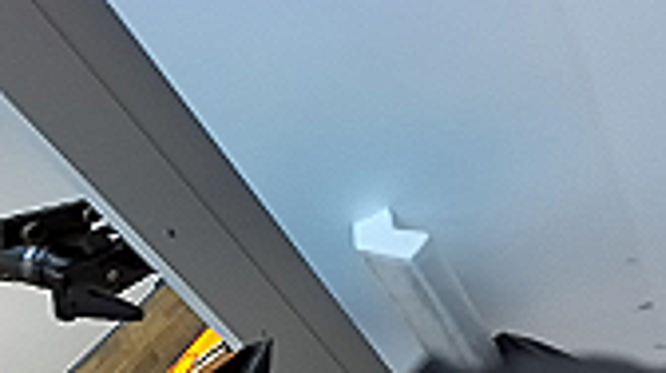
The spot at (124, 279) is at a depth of 0.34 m.
